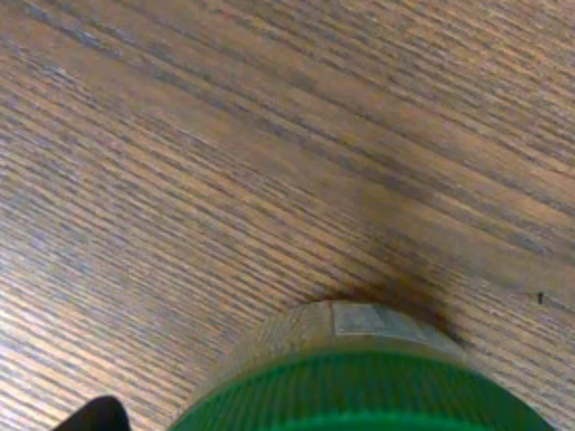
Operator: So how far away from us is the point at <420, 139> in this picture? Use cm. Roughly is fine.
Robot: Roughly 14 centimetres.
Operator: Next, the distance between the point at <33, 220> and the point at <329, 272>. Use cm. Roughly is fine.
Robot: Roughly 7 centimetres.
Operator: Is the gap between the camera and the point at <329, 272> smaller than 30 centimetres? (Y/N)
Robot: Y.
